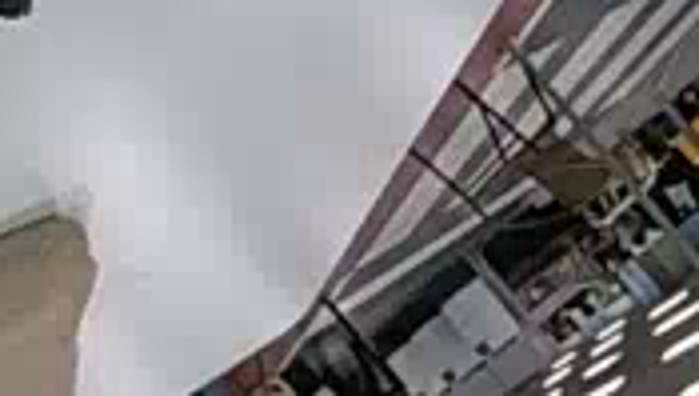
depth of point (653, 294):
920 cm.
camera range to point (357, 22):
49 cm.
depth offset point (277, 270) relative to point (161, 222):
30 cm.
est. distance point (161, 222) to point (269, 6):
19 cm.
